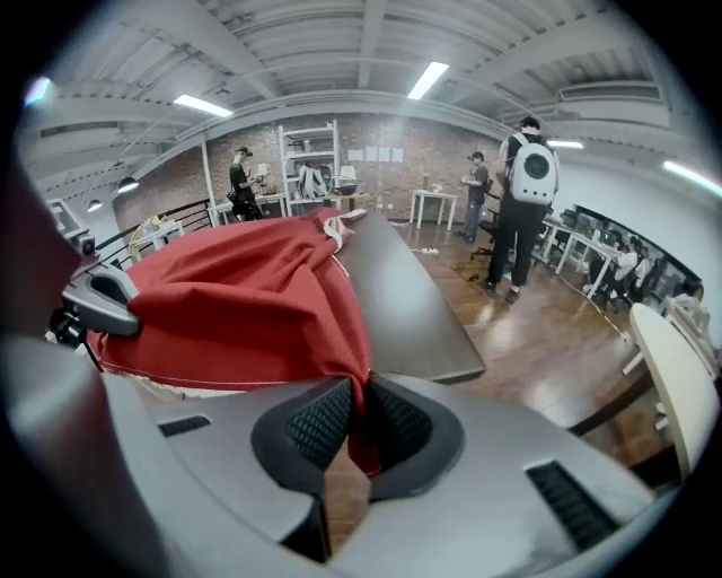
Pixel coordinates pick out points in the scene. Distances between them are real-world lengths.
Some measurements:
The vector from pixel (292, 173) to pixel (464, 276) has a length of 3.68 m.
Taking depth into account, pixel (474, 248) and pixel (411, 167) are 2.21 m apart.
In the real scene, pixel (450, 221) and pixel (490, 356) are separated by 3.24 m, point to point.
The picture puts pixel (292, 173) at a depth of 3.05 m.
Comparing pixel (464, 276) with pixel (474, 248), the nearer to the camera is pixel (464, 276).
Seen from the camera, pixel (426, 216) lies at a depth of 3.77 m.
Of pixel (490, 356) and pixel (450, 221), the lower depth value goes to pixel (490, 356).
